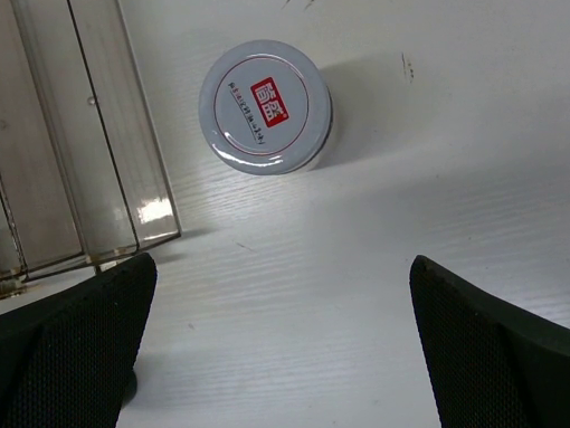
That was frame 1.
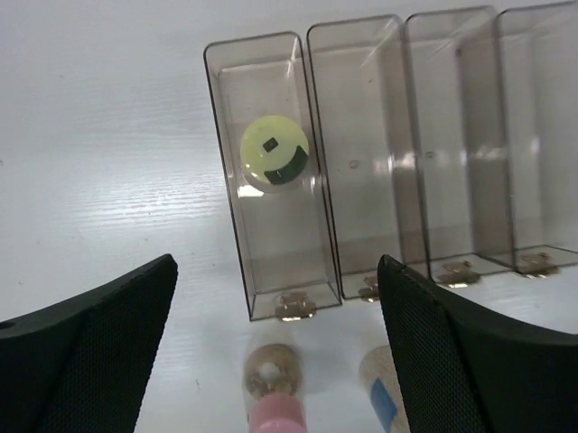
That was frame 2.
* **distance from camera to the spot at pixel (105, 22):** 32cm
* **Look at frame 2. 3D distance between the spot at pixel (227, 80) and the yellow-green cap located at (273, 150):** 14cm
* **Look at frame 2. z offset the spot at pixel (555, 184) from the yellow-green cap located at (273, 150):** 14cm
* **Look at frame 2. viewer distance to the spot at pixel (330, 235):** 35cm
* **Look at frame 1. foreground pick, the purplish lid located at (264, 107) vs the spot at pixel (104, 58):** The purplish lid located at (264, 107)
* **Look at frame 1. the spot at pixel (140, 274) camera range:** 14cm
